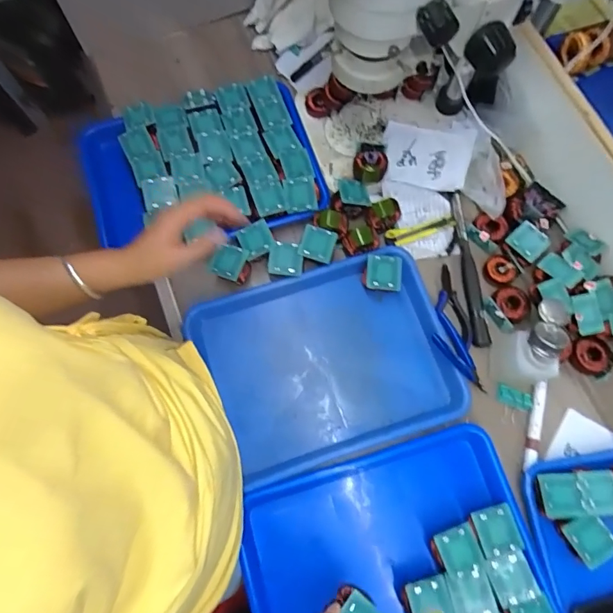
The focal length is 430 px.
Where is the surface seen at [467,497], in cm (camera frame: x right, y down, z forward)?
(19.9, 23.6, 53.7)

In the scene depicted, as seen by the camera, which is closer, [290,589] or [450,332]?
[290,589]

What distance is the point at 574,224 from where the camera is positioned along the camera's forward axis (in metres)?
0.624

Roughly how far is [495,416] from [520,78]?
0.479 meters

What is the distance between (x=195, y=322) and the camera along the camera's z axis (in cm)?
59.3

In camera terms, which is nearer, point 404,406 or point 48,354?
point 48,354

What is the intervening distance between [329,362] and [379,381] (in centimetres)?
7.3

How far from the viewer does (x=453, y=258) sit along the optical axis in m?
0.637

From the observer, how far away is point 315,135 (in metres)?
0.673

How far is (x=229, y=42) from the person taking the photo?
0.789 metres

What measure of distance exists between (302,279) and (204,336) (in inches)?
6.07

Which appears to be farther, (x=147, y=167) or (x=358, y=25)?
(x=147, y=167)

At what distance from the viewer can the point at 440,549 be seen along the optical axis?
1.594 feet

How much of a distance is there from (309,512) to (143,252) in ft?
1.184

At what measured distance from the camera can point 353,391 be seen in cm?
58.7

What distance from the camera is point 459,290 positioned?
0.619 m

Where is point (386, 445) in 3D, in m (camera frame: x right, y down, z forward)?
(0.103, 0.178, 0.557)

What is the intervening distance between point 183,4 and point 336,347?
0.633m

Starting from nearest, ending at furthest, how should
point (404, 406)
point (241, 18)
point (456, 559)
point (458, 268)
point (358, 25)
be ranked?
point (358, 25)
point (456, 559)
point (404, 406)
point (458, 268)
point (241, 18)

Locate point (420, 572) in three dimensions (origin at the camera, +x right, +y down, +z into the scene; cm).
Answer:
(13.6, 31.8, 51.9)

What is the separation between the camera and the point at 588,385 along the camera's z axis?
0.582 m

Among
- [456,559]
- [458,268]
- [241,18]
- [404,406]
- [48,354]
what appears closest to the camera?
[48,354]

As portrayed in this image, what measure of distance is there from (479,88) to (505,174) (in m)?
0.138
